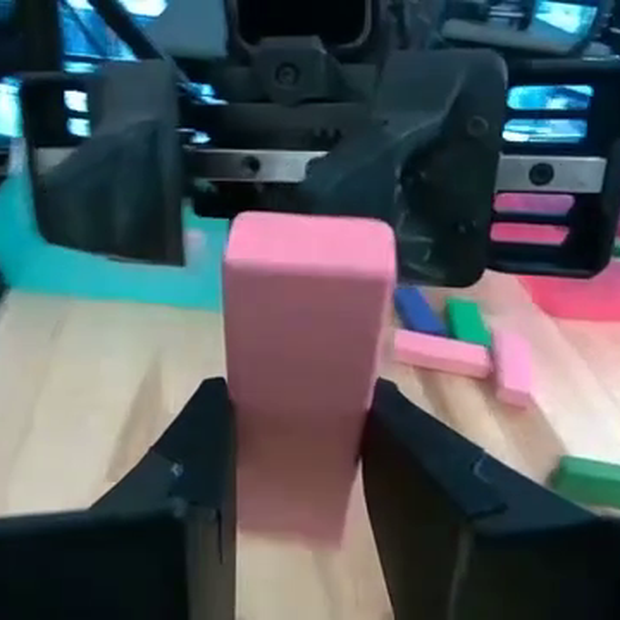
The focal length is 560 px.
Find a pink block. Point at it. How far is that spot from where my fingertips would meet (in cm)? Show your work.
Where the fingertips would meet: pixel (323, 405), depth ≈ 10.9 cm
Pink block: pixel (298, 372), depth ≈ 8.9 cm
Forward = object depth - fingertip depth = 8.9 - 10.9 = -2.0 cm
Right of the fingertips ≈ -0.6 cm
Down from the fingertips ≈ -0.9 cm
Total distance = √(forward² + right² + down²) = √((-2.0)² + (-0.6)² + (-0.9)²) = 2.3 cm
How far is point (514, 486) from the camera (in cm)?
6.7
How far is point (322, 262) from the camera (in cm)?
8.0
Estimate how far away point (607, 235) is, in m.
0.151
